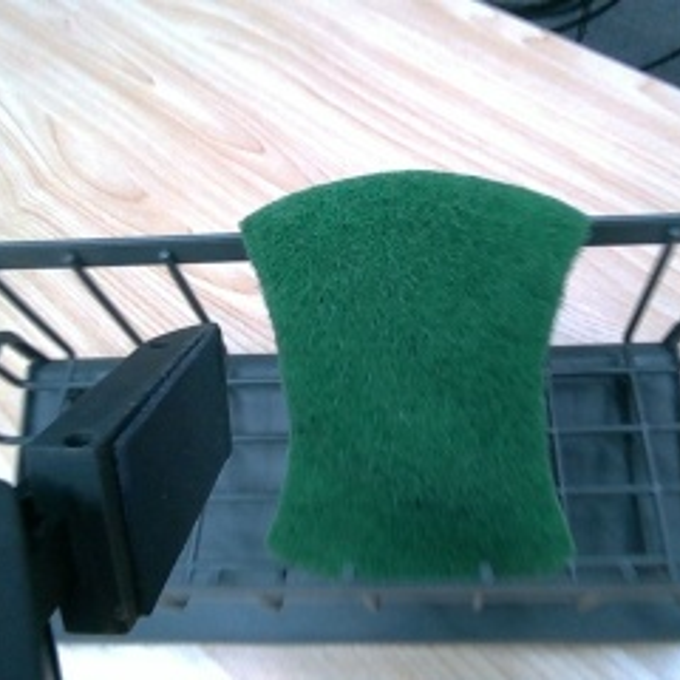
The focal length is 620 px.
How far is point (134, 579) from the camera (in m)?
0.069
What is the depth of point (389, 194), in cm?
13.4
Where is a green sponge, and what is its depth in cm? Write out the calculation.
Position in the image: (415, 262)
Opposite edges: (415, 174), (415, 576)
Size in pixels = 576 - 174 = 402 px
True size: about 9.1 cm
Distance from the camera = focal length * true size / size in pixels = 620 * 9.1 / 402 = 14.0 cm
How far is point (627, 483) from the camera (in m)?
0.205
